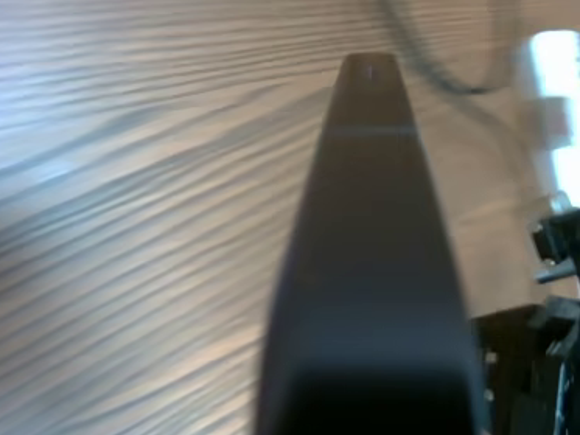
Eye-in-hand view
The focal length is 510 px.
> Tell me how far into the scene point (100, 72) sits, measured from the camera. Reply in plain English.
Point (100, 72) sits about 0.246 metres away.
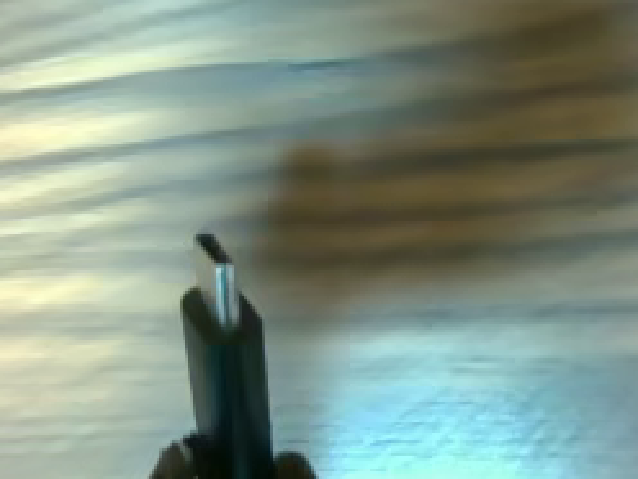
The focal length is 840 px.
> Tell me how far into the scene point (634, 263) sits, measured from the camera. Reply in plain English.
Point (634, 263) sits about 0.113 metres away.
